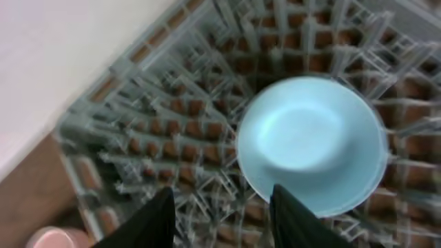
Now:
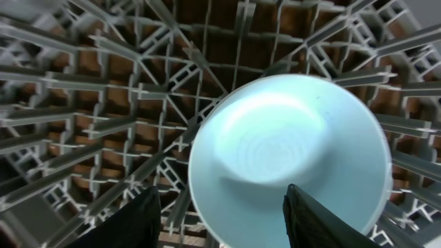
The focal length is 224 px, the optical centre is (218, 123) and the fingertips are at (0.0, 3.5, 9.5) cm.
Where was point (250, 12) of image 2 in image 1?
[279, 56]
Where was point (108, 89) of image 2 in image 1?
[188, 123]
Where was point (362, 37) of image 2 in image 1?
[380, 67]
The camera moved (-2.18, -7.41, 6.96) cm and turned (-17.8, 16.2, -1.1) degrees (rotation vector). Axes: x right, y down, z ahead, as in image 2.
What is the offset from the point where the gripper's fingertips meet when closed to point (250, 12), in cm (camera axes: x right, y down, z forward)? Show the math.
Same point in image 1: (279, 56)
Lens distortion: small
Without the rotation = (279, 56) rotated by (17.8, -16.2, 1.1) degrees = (220, -25)
Shift in y = -25 - 12 = -37 px
Pixels from centre = -25 - 123 = -148 px
Depth = (focal length * move down - pixels from centre * move ahead) / shift = (224 * (-7.41) - (-148) * 6.96) / (-37) = (-1659.84 - (-1030.08)) / (-37) = -629.76 / (-37) = 17.0 cm
Right of the camera = (x - centre x) * depth / focal length = (250 - 218) * 17.0 / 224 = 2.4 cm
Down from the camera = (y - centre y) * depth / focal length = (12 - 123) * 17.0 / 224 = -8.4 cm
From the fingertips = (right, down, depth) - fingertips = (2.4, -8.4, 17.0) - (0.0, 3.5, 9.5) = (2.4, -11.9, 7.5) cm
Between the fingers? no
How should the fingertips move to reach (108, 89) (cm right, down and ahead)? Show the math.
Same point in image 1: (188, 123)
Lens distortion: small
Without the rotation = (188, 123) rotated by (17.8, -16.2, 1.1) degrees = (116, 46)
Shift in y = 46 - 89 = -43 px
Pixels from centre = 46 - 123 = -77 px
Depth = (focal length * move down - pixels from centre * move ahead) / shift = (224 * (-7.41) - (-77) * 6.96) / (-43) = (-1659.84 - (-535.92)) / (-43) = -1123.92 / (-43) = 26.1 cm
Right of the camera = (x - centre x) * depth / focal length = (108 - 218) * 26.1 / 224 = -12.8 cm
Down from the camera = (y - centre y) * depth / focal length = (89 - 123) * 26.1 / 224 = -4.0 cm
From the fingertips = (right, down, depth) - fingertips = (-12.8, -4.0, 26.1) - (0.0, 3.5, 9.5) = (-12.8, -7.5, 16.6) cm
Between the fingers? no
